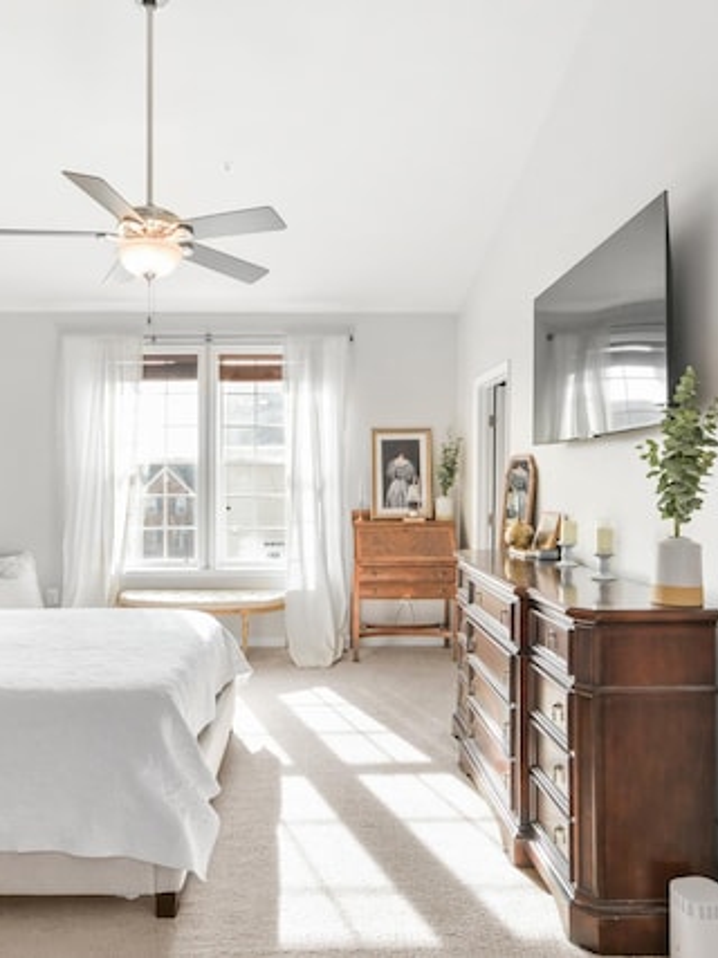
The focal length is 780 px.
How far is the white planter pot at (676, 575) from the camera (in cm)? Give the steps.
Endpoints: (679, 535), (679, 607)
Real span ≈ 19.5 cm
Span in the image = 607 - 535 = 72 px
Distance = focal length · real span / span in the image = 780 · 19.5 / 72 = 211.2 cm
